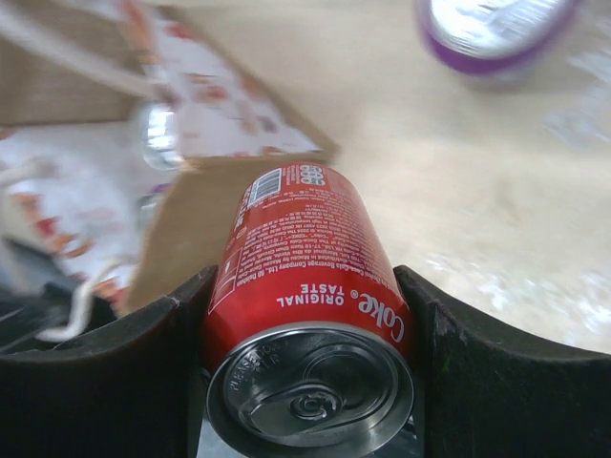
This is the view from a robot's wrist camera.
From the lens, the surface at (253,395) is about 0.094 metres away.
From the lens, the surface at (560,328) is about 0.274 metres away.
From the lens, the surface at (388,172) is about 0.303 metres away.
